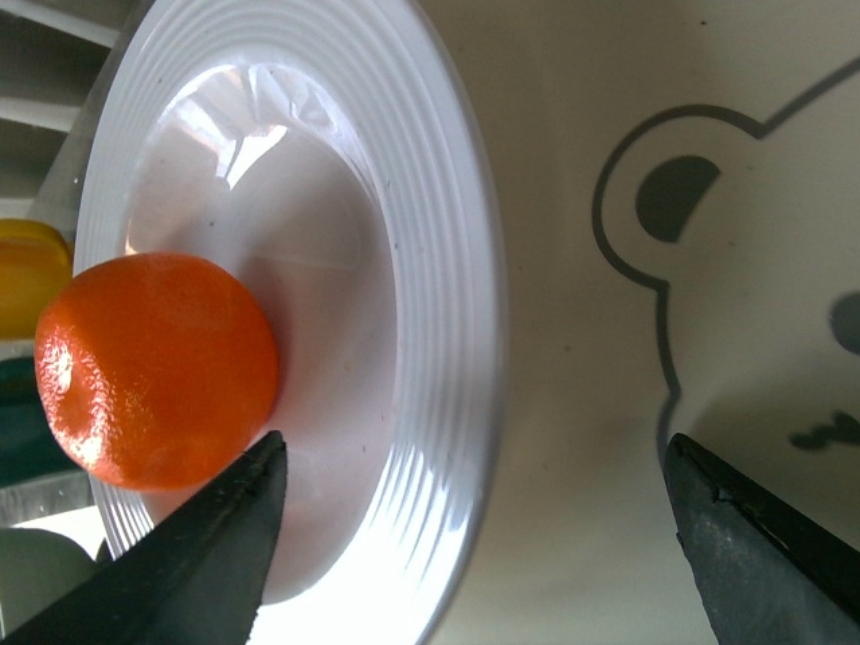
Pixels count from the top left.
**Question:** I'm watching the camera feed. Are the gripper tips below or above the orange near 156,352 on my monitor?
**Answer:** In the image, the gripper tips are below the orange near 156,352.

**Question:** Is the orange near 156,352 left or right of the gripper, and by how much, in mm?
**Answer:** I'd say 84 millimeters to the left.

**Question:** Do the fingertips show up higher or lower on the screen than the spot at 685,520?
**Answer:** In the 2D image, the fingertips appear higher than the spot at 685,520.

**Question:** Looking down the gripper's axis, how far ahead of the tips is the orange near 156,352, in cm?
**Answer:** 4.9 centimeters from the fingertips.

